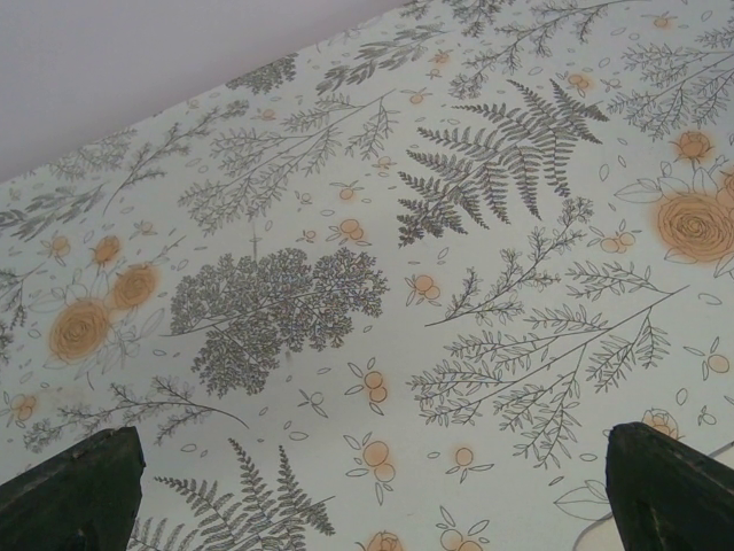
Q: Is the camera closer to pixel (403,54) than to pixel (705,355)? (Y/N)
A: N
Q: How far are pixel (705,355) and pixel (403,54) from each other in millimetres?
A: roughly 274mm
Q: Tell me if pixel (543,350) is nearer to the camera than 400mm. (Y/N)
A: Y
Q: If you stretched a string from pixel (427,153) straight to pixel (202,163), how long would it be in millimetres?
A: roughly 156mm
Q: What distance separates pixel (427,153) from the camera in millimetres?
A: roughly 321mm
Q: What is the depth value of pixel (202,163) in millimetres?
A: roughly 346mm
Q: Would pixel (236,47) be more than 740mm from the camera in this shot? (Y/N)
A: N
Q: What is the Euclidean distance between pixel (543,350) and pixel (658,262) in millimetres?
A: roughly 81mm
